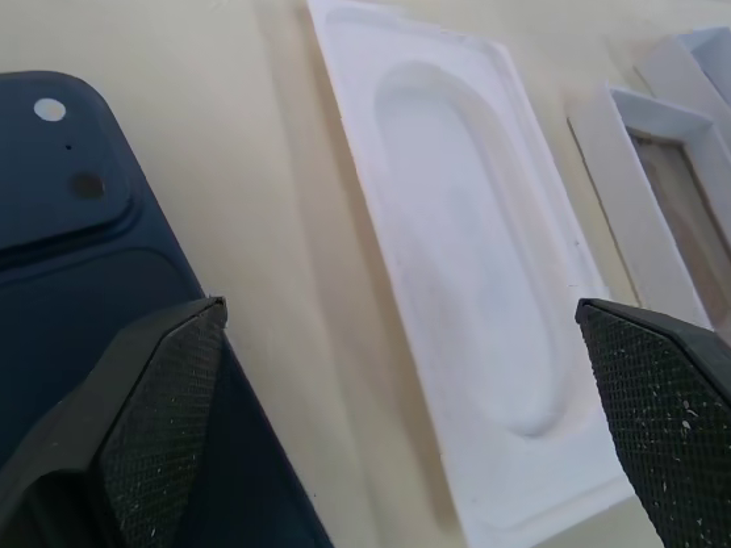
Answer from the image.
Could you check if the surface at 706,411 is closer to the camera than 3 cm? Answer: no
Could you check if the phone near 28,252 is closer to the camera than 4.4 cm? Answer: no
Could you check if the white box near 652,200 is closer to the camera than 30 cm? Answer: yes
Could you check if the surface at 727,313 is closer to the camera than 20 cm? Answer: no
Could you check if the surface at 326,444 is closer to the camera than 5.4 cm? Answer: no
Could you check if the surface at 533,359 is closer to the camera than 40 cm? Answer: yes
